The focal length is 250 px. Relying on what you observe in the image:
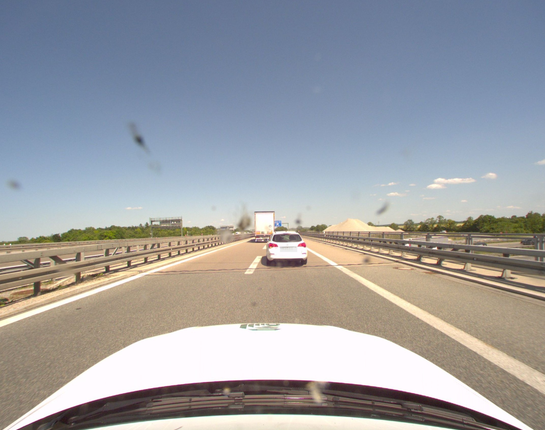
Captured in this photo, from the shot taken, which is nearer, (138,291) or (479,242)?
(138,291)

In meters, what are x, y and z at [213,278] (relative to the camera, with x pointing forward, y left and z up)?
(7.71, 1.93, -2.01)

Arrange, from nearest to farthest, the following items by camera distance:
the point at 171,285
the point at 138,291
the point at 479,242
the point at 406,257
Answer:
the point at 138,291
the point at 171,285
the point at 479,242
the point at 406,257

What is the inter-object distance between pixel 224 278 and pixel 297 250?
3.20m

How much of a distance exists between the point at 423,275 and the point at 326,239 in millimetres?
23006

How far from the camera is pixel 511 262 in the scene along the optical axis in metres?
6.61

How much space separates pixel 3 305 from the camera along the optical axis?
4.86 metres

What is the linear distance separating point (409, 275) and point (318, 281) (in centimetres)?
315

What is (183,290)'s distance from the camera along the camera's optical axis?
6178 millimetres

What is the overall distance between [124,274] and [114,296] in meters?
2.90

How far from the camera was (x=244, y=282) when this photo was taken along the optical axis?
7155mm

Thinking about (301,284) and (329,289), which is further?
(301,284)

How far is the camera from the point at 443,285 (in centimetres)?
664

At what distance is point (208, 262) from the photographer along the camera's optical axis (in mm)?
11638

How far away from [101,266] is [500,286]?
11.0m

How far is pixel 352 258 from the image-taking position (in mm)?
12838

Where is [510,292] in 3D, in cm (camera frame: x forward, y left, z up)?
(588, -537, -175)

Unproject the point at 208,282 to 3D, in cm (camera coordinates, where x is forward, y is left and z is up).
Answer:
(712, 194, -199)

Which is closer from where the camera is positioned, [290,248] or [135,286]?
[135,286]

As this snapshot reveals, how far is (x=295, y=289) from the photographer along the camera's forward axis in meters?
6.22

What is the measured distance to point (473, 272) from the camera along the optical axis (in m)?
7.82

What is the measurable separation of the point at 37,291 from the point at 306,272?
772 cm

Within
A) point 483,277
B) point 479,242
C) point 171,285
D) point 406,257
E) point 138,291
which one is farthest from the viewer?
point 406,257
